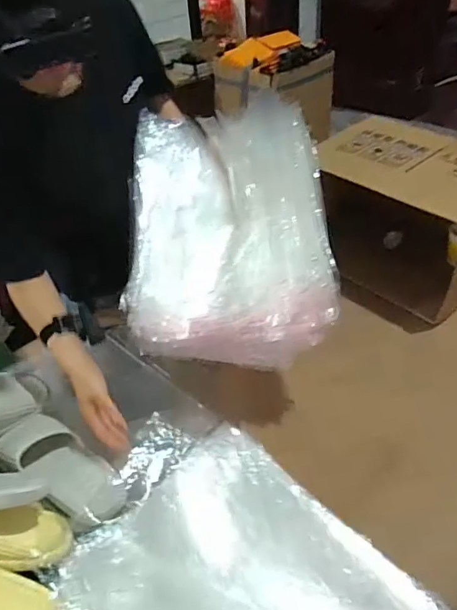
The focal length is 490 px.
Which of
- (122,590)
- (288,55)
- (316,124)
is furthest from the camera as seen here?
(316,124)

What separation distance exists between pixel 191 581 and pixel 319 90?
1.868 meters

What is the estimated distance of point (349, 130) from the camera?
1119 mm

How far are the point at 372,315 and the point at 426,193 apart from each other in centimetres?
26.0

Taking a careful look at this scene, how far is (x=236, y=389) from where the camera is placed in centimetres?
91.5

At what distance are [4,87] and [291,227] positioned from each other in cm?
46.4

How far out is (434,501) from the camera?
3.058 ft

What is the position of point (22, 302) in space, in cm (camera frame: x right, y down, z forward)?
(-33.1, -0.4, 79.4)

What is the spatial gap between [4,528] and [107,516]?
136 millimetres

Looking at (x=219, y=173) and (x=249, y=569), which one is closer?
(x=249, y=569)

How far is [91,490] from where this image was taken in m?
0.744

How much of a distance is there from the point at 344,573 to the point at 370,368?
1.638ft

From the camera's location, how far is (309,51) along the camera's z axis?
1.884 metres

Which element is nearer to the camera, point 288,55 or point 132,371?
point 132,371

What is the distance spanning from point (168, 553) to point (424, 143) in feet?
2.856

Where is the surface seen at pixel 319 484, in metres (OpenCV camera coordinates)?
(0.197, 0.386, 1.060)

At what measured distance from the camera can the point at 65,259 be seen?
2.928ft

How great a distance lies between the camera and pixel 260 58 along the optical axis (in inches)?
73.79

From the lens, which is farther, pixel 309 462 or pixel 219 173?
pixel 309 462

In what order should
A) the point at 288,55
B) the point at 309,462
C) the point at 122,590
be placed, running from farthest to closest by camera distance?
the point at 288,55, the point at 309,462, the point at 122,590

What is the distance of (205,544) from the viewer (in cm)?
64.8

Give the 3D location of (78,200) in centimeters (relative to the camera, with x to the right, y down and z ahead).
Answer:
(-26.6, -18.6, 88.0)

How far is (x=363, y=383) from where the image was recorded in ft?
3.412
